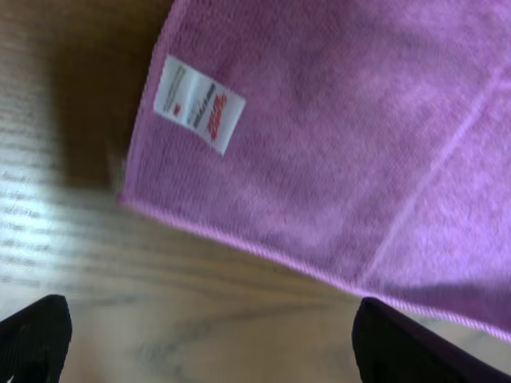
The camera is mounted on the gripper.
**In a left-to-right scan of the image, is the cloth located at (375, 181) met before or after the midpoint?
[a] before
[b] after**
b

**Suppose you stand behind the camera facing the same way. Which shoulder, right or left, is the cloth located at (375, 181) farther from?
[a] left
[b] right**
a

